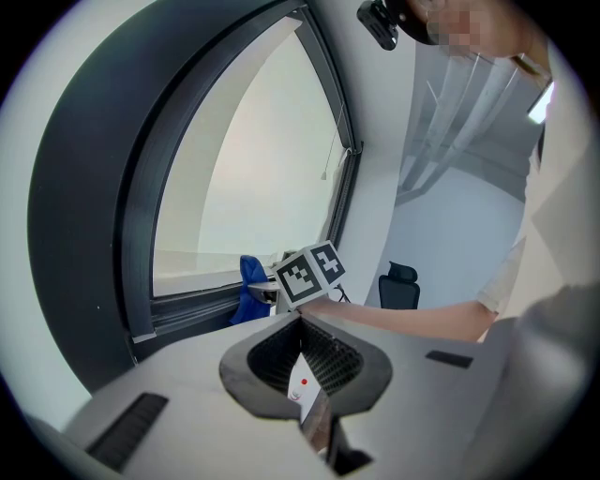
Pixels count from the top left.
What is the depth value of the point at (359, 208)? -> It's roughly 803 millimetres from the lens.
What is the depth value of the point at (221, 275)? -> It's roughly 284 millimetres from the lens.
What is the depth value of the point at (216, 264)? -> It's roughly 278 millimetres from the lens.
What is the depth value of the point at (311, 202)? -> It's roughly 595 millimetres from the lens.
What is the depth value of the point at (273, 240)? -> It's roughly 437 millimetres from the lens.
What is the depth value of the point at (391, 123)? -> It's roughly 540 millimetres from the lens.
